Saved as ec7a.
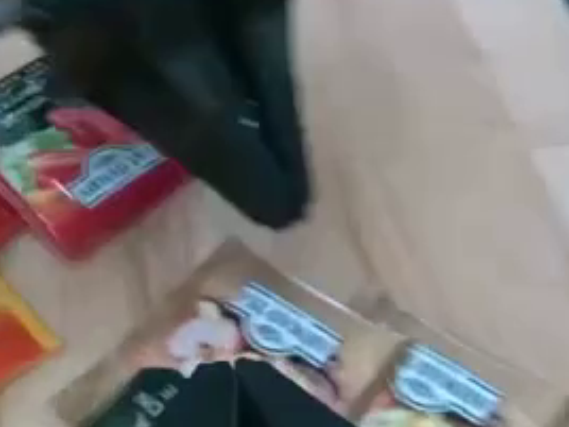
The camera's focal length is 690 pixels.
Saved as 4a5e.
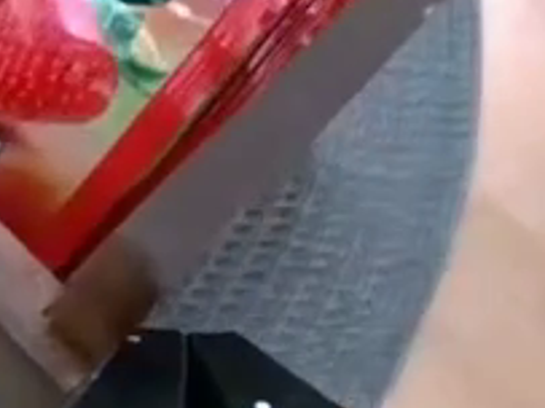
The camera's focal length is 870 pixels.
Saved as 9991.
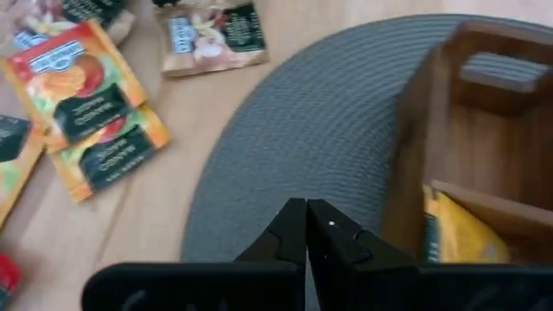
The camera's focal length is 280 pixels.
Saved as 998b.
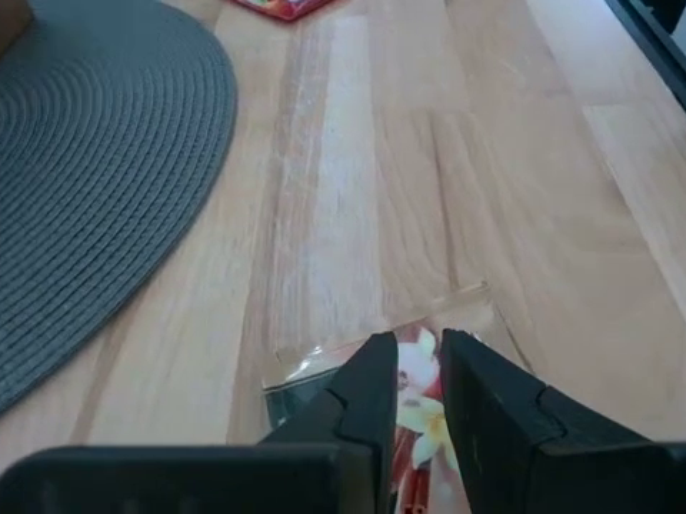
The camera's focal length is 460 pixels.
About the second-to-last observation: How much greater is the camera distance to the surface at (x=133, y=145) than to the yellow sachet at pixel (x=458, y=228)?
The surface at (x=133, y=145) sits 5.3 cm further back.
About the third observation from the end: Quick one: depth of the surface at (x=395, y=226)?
Estimated at 17.3 cm.
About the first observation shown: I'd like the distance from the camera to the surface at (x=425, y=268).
It's about 21.8 cm away.
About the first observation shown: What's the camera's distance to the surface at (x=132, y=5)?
It's about 15.6 cm away.
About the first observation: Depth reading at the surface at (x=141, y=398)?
I'd say 17.7 cm.
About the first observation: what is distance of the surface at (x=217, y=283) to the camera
Around 20.4 cm.
